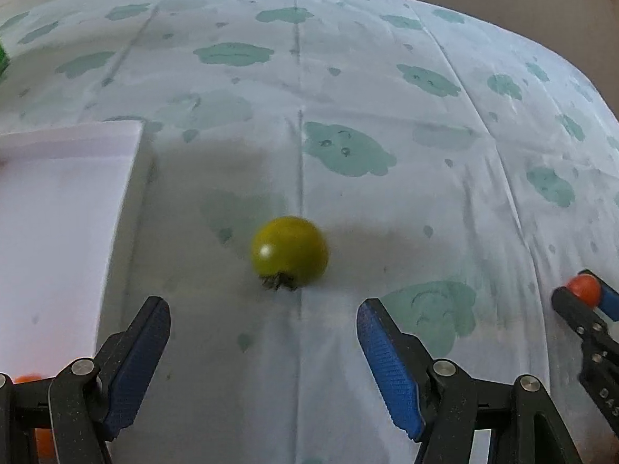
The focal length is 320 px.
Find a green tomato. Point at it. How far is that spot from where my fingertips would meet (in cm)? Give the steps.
Where the fingertips would meet: at (261, 300), depth: about 13.1 cm
Green tomato: at (290, 252), depth: about 14.2 cm
Forward = object depth - fingertip depth = 14.2 - 13.1 = 1.1 cm
Right of the fingertips: about 1.2 cm
Down from the fingertips: about -1.9 cm
Straight-line distance = sqrt(forward^2 + right^2 + down^2) = sqrt(1.1^2 + 1.2^2 + (-1.9)^2) = 2.5 cm
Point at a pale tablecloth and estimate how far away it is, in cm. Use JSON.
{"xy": [366, 70], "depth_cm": 26.1}
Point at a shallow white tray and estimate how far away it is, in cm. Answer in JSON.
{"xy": [124, 197], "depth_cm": 15.4}
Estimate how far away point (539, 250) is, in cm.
17.4
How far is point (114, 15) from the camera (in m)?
0.327
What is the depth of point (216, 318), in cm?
15.6
